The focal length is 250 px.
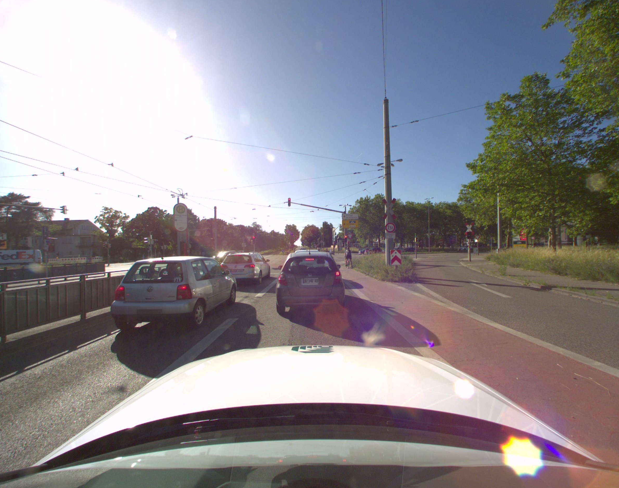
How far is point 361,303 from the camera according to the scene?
24.0ft

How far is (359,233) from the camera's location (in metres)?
77.0

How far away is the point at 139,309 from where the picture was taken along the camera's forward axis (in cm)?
472

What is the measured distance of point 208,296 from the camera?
547 centimetres

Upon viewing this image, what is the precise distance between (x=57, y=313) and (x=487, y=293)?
11.7m

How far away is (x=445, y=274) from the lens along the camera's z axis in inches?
599

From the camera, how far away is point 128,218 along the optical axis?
65.4 metres

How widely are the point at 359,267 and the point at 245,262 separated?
9690 millimetres

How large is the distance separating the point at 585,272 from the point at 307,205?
71.8 feet

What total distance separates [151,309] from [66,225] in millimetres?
102330

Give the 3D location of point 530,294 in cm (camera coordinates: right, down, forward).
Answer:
(740, 167, 850)

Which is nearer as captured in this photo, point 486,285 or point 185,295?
point 185,295

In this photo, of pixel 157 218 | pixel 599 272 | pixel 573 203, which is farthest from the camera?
pixel 157 218

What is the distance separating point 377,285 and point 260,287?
4956 mm

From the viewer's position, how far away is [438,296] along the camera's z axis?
8203mm

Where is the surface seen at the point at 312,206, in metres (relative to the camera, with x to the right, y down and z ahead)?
(0.33, -4.09, 28.47)

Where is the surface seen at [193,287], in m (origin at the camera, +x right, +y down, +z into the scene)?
(-2.28, 0.85, 4.95)

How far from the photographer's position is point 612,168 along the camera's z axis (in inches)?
754

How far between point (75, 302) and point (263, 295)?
186 inches

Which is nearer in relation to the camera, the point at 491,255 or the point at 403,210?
the point at 491,255

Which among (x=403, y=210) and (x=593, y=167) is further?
(x=403, y=210)

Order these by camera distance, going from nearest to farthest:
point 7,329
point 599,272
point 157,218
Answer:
point 7,329 < point 599,272 < point 157,218

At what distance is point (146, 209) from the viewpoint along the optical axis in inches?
2558
